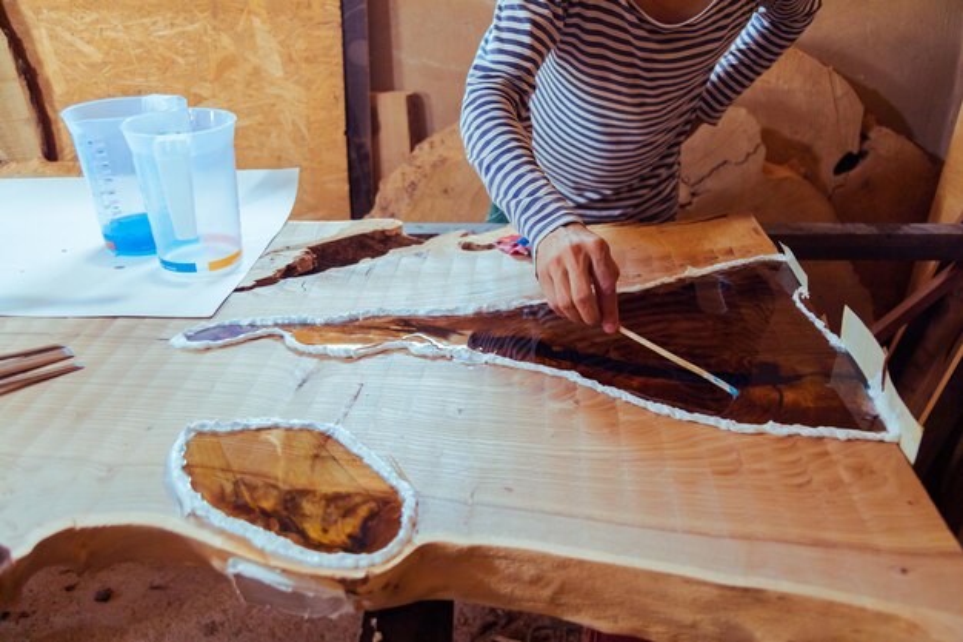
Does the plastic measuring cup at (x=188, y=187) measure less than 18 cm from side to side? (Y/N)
Y
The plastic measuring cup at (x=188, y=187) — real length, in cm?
Maybe 18.5 cm.
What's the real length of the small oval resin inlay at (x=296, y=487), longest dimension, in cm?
About 18.7 cm.
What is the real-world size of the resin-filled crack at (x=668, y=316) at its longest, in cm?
Probably 68.2 cm.
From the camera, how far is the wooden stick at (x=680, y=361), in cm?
Maybe 95.6 cm.
